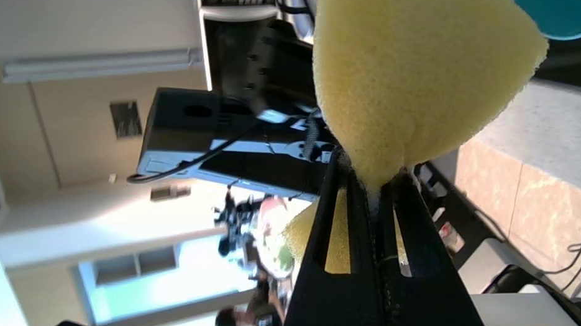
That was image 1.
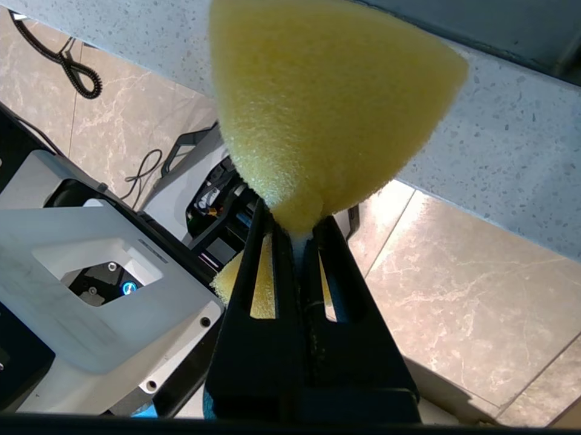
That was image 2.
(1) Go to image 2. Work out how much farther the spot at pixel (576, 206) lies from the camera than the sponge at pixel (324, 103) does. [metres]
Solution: About 0.19 m.
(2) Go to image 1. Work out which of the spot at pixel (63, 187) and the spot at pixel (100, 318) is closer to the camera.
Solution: The spot at pixel (63, 187), by the look of it.
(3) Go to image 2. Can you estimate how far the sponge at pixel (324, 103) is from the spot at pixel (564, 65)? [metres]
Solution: Looks like 0.45 m.
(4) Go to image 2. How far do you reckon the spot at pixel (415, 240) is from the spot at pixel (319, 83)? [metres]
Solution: Approximately 1.19 m.
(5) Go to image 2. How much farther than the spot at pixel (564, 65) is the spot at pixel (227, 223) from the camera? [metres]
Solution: Looks like 0.63 m.
